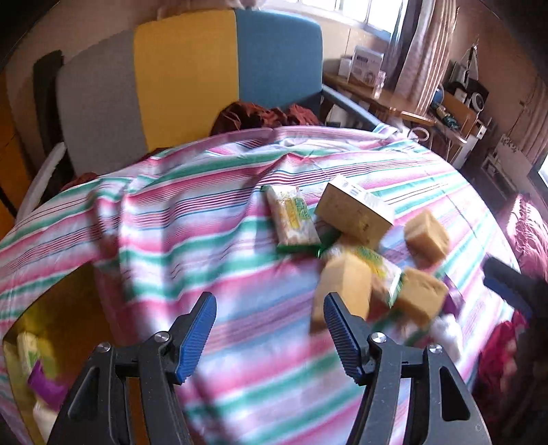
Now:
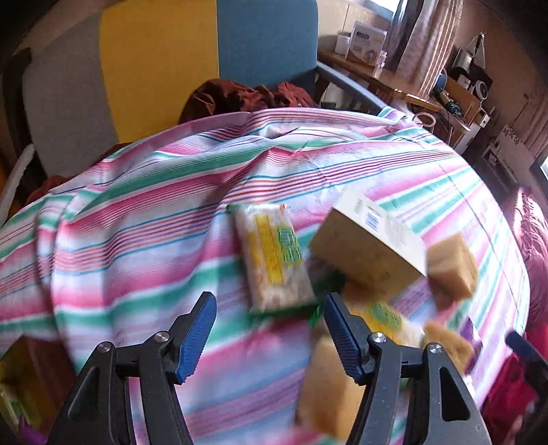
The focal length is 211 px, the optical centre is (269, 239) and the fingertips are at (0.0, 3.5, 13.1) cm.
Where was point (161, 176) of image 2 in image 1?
[213, 166]
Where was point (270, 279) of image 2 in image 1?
[291, 226]
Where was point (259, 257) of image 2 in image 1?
[284, 213]
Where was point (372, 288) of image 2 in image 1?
[359, 239]
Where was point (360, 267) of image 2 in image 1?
[349, 223]
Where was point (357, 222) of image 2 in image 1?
[344, 191]
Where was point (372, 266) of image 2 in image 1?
[357, 220]
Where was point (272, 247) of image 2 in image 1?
[291, 208]
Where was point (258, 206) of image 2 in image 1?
[282, 186]
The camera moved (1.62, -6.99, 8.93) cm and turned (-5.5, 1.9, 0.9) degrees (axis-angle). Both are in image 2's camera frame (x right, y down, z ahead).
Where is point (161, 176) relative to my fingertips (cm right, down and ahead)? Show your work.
Match in image 1: (213, 166)
Lens distortion: too large to triangulate
Depth ≈ 18.8 cm
Right of the camera ≈ -11.0 cm
Down from the camera ≈ -6.4 cm
From the fingertips = (right, down, depth) - fingertips = (-11.0, -6.4, 18.8) - (0.0, 3.5, 13.1) = (-11.0, -9.9, 5.7) cm
Between the fingers? no
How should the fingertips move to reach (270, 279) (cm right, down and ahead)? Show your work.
Match in image 1: (291, 226)
Lens distortion: small
With the camera's turn undone = (291, 226) rotated by (5.5, -1.9, -0.9) degrees = (284, 205)
Disparity in y = 205 - 279 = -74 px
Pixels from centre = 205 - 239 = -34 px
Depth = (focal length · move down - pixels from centre · move ahead) / disparity = (211 · (-6.99) - (-34) · 8.93) / (-74) = (-1474.89 - (-303.62)) / (-74) = -1171.27 / (-74) = 15.8 cm
Right of the camera = (x - centre x) · depth / focal length = (270 - 269) · 15.8 / 211 = 0.1 cm
Down from the camera = (y - centre y) · depth / focal length = (279 - 239) · 15.8 / 211 = 3.0 cm
From the fingertips = (right, down, depth) - fingertips = (0.1, 3.0, 15.8) - (0.0, 3.5, 13.1) = (0.1, -0.5, 2.7) cm
Between the fingers? no
